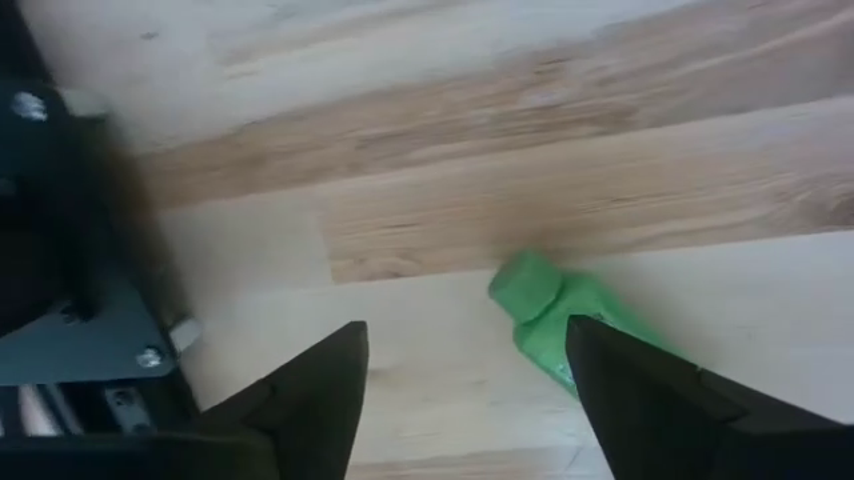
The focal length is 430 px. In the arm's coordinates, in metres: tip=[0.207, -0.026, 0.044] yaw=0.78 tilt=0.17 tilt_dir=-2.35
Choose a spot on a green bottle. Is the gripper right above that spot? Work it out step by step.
Green bottle: pixel (543, 294)
Going straight down, the gripper lands at: (484, 236)
Offset right in the image ≈ 0.023 m
Offset up in the image ≈ -0.015 m
Image right, in the arm's axes = (cos(yaw), sin(yaw)) = (cos(0.78), sin(0.78)) = (0.711, 0.703)
Image up, in the arm's axes = (-sin(yaw), cos(yaw)) = (-0.703, 0.711)
Move = offset right × image right + offset up × image up = 0.023 × (0.711, 0.703) + (-0.015) × (-0.703, 0.711) = (0.027, 0.006) m
Goal = tip + move = (0.207, -0.026) + (0.027, 0.006) = (0.234, -0.020) m
Distance to move = √(0.027² + 0.006²) = 0.028 m
Lined up (within 0.02 m)? 0.028 ≥ 0.02, so no
